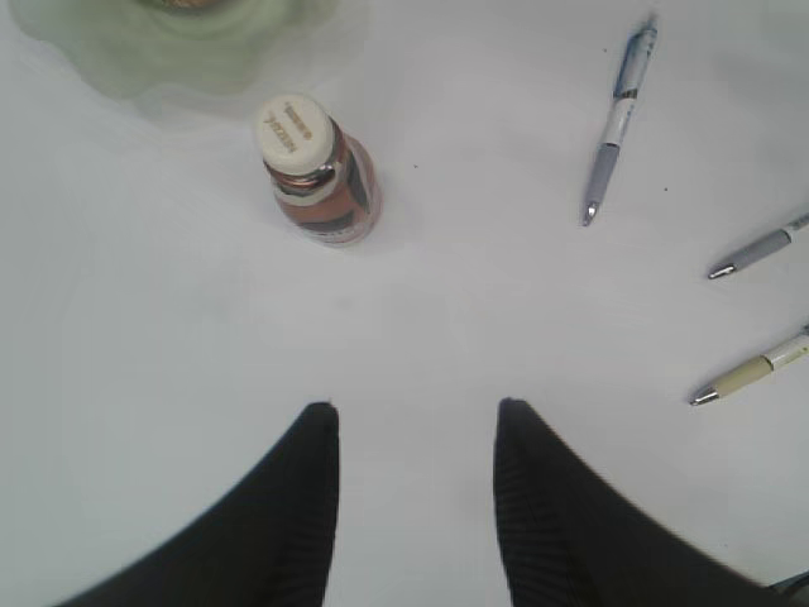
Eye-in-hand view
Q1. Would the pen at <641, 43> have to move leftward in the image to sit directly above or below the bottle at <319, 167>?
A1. yes

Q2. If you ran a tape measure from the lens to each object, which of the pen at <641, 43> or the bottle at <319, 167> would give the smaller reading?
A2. the bottle

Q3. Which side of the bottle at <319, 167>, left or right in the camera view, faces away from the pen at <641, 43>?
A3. left

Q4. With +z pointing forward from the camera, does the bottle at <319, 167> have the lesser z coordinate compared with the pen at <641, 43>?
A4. yes

